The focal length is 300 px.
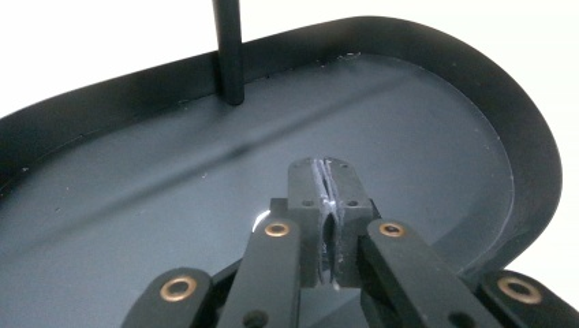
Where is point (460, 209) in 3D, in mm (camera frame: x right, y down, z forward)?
(93, 25, 161)

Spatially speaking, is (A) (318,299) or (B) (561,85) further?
(B) (561,85)

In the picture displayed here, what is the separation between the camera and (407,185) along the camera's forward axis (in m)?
0.164

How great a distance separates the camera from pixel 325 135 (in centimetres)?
17.4

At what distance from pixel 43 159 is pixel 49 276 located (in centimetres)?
5.9

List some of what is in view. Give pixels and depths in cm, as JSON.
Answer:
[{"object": "tray floor", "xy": [424, 137], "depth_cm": 18.2}]

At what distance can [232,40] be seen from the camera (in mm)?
140

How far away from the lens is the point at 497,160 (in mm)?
181

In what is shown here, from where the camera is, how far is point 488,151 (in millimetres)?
184

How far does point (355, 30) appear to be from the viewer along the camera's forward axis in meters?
0.198

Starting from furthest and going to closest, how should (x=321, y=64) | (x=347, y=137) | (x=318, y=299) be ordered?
(x=321, y=64) → (x=347, y=137) → (x=318, y=299)

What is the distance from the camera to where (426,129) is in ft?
0.610

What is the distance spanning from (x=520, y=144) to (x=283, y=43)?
0.154 meters

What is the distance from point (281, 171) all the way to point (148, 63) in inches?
4.45

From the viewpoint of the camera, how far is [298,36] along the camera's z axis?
7.10 inches

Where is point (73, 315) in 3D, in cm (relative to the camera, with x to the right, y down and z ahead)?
(-8.5, 5.9, 11.6)

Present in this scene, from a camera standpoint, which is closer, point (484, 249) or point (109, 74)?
point (484, 249)

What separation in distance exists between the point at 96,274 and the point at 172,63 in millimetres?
103
